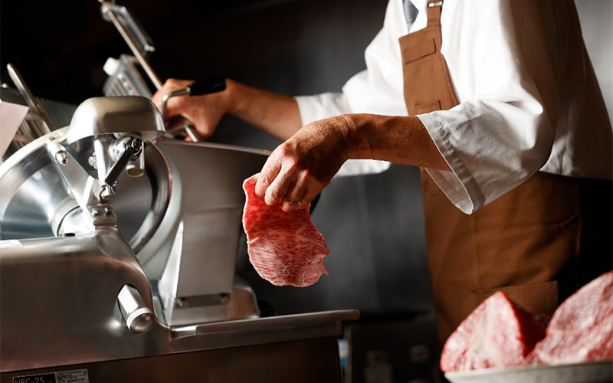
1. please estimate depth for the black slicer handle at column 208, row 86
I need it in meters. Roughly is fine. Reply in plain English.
The distance between the camera and the black slicer handle at column 208, row 86 comes out to 1.4 m.
